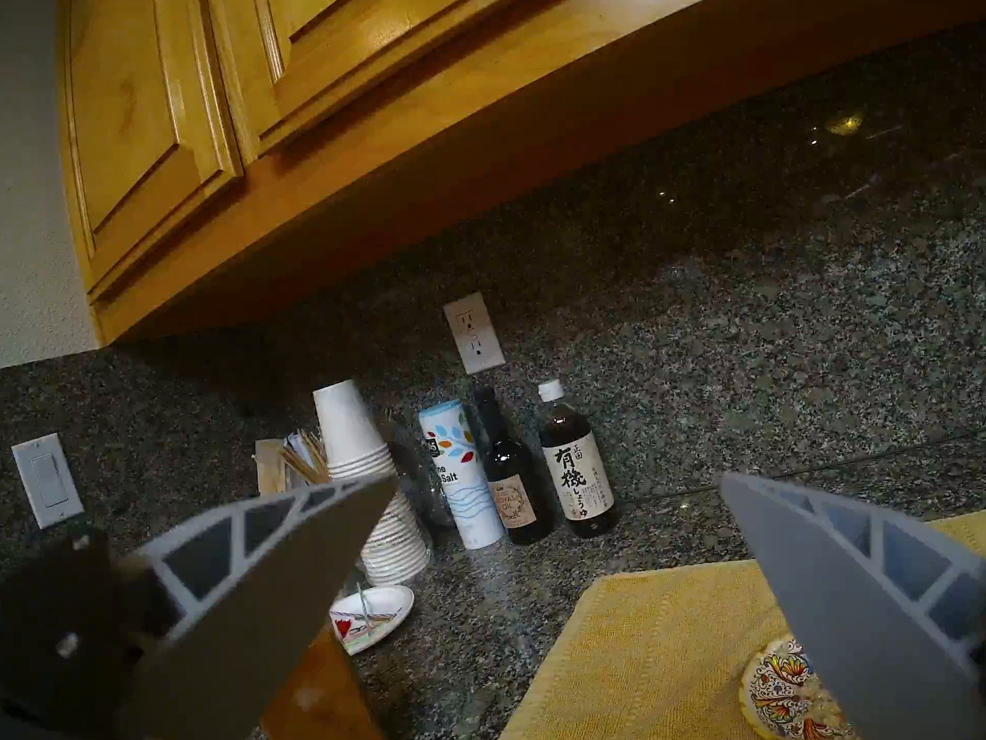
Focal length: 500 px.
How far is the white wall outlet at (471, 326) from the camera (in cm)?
75.0
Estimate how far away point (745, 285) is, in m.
0.597
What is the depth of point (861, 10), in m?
0.386
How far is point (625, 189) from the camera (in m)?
0.626
